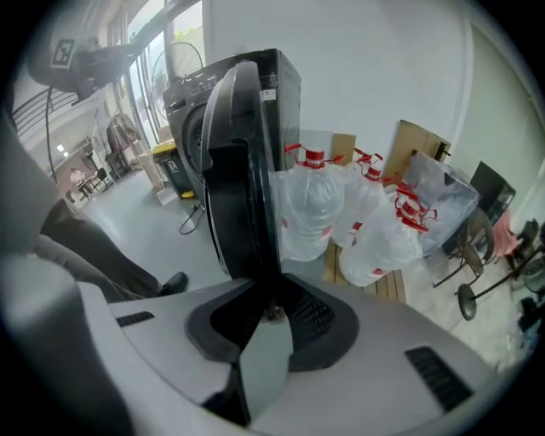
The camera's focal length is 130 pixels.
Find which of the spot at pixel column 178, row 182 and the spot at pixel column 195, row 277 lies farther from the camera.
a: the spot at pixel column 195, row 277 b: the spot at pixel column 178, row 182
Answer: b
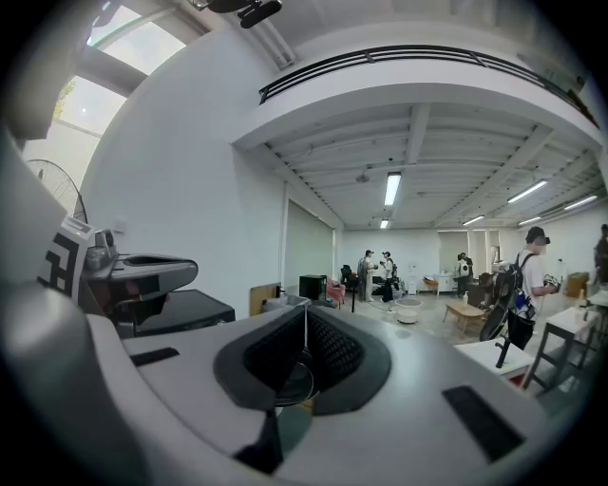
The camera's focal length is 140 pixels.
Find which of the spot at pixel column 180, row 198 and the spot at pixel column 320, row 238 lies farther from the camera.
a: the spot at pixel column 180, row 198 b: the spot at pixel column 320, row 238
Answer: b
